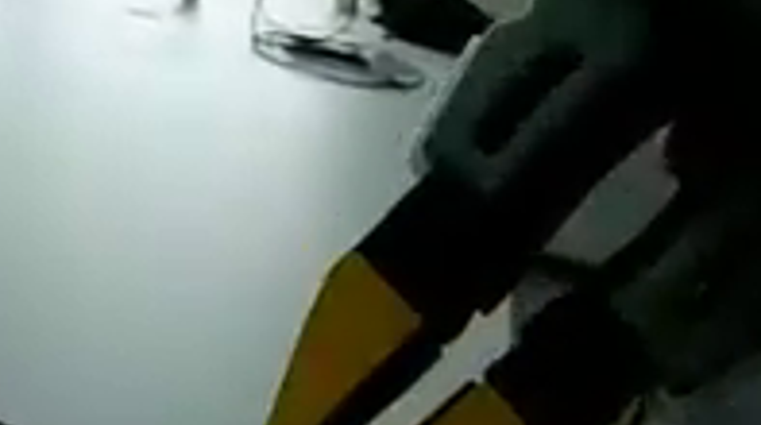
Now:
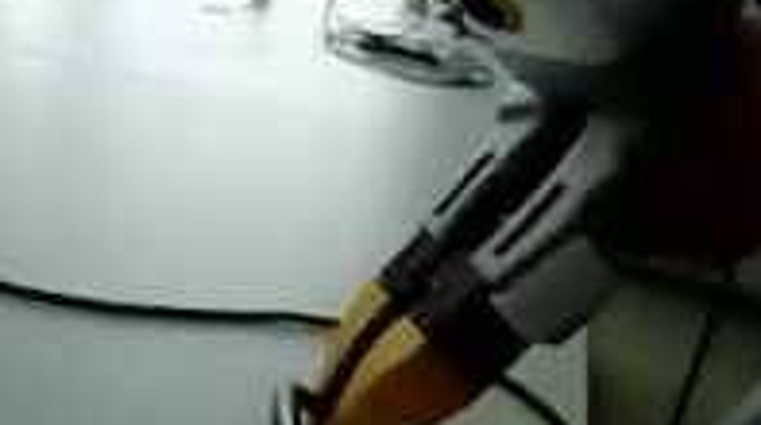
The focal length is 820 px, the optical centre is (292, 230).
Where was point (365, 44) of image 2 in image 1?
[292, 47]
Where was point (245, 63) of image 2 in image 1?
[175, 67]
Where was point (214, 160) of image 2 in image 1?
[144, 166]
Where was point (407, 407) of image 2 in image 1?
moved
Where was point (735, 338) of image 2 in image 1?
hidden
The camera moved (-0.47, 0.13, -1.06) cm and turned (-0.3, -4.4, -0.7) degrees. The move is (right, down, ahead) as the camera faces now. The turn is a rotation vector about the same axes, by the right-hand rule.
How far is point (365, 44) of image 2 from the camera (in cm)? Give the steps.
Match in image 1: (292, 47)
Lens distortion: small
With the camera's turn undone = (292, 47) rotated by (0.3, 4.4, 0.7) degrees = (357, 42)
Shift in x = 357 - 365 = -8 px, too small to triangulate
Depth by eye ≈ 128.3 cm
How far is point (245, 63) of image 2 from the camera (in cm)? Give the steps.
Match in image 1: (175, 67)
Lens distortion: small
With the camera's turn undone = (175, 67) rotated by (0.3, 4.4, 0.7) degrees = (241, 63)
Shift in x = 241 - 245 = -4 px, too small to triangulate
Depth by eye ≈ 105.7 cm
